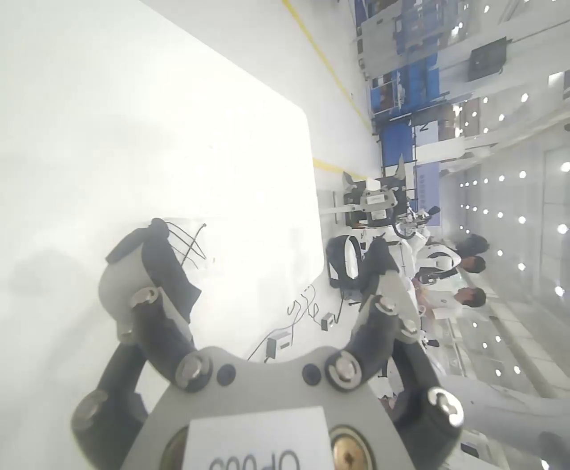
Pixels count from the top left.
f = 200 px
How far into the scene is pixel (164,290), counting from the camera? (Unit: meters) 0.09 m
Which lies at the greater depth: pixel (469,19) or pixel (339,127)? pixel (469,19)
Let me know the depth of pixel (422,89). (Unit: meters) 4.72 m
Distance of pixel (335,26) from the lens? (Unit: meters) 3.34 m
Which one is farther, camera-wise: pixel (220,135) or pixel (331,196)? pixel (331,196)
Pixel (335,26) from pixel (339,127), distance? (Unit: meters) 1.72 m
